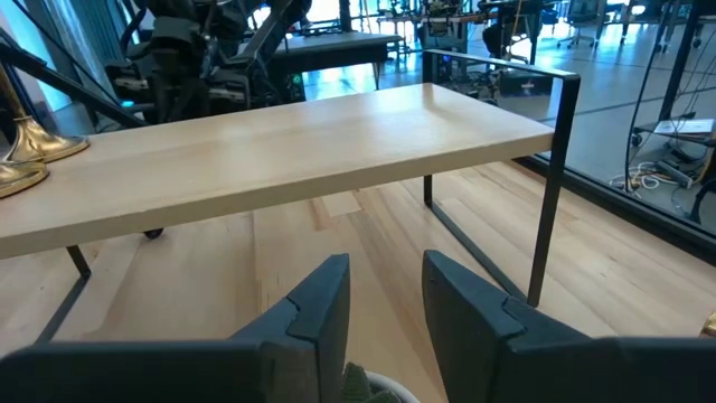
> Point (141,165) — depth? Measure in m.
0.242 metres.
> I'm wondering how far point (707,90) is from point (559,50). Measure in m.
1.947 metres.
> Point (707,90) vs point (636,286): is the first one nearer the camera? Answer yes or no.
No.
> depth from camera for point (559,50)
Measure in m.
4.591 metres.
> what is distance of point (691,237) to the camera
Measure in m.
0.330 metres.
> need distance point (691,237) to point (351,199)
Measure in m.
0.355 metres.
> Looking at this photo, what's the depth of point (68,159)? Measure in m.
0.266 metres.
